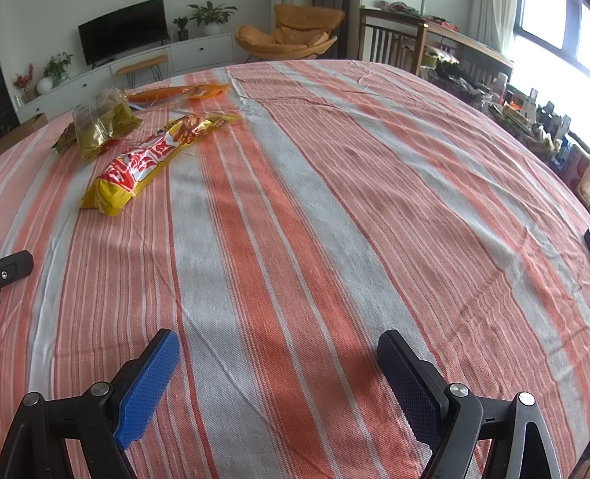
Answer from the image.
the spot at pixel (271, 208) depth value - 17.0 cm.
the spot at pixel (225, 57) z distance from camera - 218.2 cm.
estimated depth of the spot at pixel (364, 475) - 7.4 cm.
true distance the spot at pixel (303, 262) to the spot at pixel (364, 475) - 10.9 cm.
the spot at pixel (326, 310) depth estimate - 12.5 cm.
